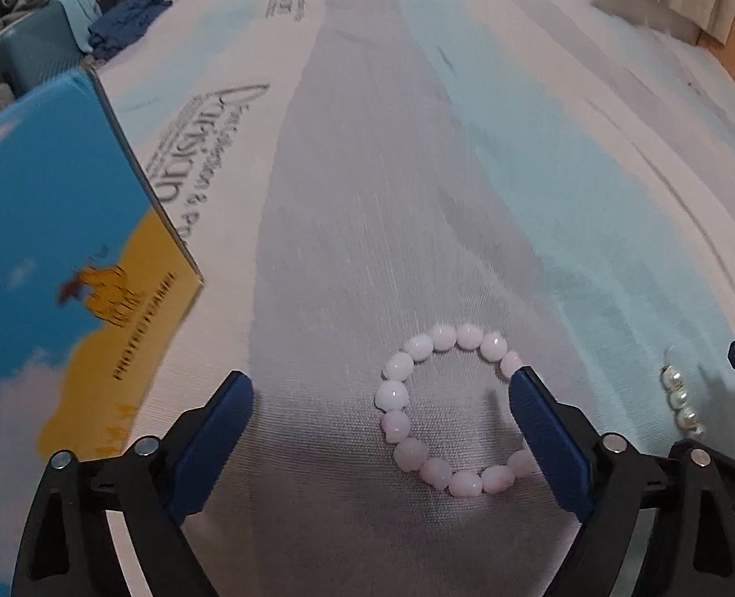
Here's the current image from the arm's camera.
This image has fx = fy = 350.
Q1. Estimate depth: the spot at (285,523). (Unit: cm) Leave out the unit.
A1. 10

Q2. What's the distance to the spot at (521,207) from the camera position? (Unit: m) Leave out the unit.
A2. 0.19

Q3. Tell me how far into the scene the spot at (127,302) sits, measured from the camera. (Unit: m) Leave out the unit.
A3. 0.11

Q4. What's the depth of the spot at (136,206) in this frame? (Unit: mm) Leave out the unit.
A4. 104

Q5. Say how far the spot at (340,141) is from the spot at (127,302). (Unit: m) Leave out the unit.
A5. 0.18

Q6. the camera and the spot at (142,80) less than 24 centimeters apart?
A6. Nope.

